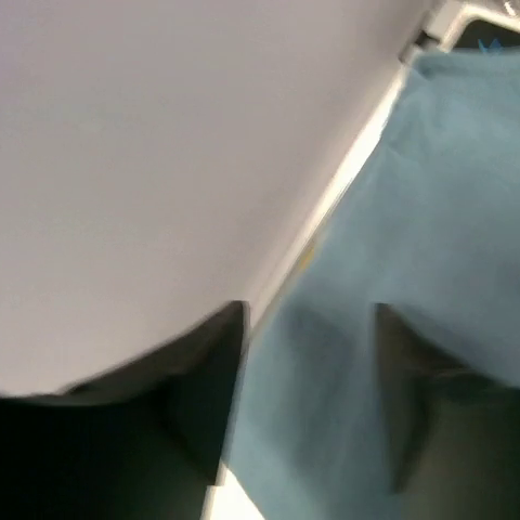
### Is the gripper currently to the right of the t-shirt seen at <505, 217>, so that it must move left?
no

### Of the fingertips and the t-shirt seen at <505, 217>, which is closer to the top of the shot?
The t-shirt seen at <505, 217> is closer to the top edge than the fingertips.

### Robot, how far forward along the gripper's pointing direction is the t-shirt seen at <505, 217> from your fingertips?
Around 45 mm to go.

